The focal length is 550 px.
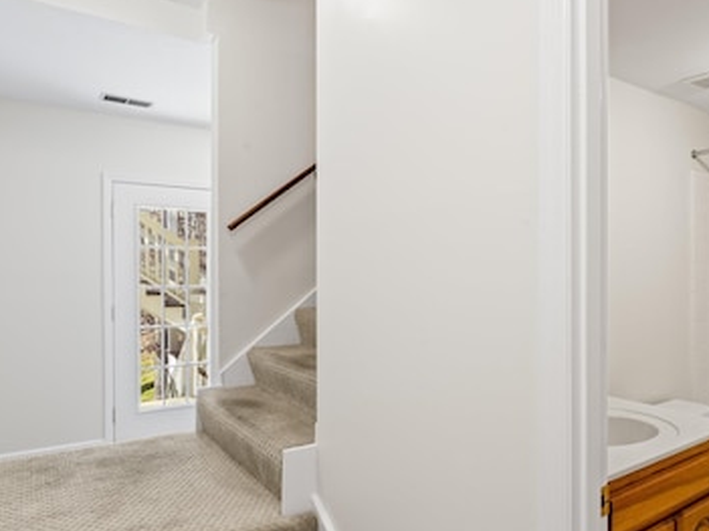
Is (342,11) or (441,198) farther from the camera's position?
(342,11)

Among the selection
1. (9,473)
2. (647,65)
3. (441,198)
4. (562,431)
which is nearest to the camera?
(562,431)

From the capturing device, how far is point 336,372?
1.63m

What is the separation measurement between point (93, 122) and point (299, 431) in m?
2.96

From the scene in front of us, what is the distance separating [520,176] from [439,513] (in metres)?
0.76

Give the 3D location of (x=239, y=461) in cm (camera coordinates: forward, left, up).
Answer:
(206, 42, -72)

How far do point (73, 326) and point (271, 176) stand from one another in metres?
1.96

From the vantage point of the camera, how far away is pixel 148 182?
4.06 meters

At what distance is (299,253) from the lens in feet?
9.64

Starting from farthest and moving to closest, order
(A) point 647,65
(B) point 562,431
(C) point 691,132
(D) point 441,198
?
(C) point 691,132 → (A) point 647,65 → (D) point 441,198 → (B) point 562,431

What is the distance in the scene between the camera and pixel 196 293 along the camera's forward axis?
425cm

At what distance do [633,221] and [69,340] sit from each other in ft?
11.7

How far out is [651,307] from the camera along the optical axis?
2.77m

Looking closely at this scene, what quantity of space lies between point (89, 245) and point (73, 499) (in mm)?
2424

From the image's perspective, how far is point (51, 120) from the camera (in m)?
3.74

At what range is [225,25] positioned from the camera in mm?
2702

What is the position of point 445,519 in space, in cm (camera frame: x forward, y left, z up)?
(120, -20, -56)

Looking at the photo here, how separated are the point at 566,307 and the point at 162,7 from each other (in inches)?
97.4

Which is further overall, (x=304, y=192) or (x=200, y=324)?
(x=200, y=324)

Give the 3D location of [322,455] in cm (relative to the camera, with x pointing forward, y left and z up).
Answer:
(171, 10, -58)

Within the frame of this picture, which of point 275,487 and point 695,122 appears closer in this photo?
point 275,487

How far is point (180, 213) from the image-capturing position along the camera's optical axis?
4221mm

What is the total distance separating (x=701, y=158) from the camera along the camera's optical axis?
3046 mm
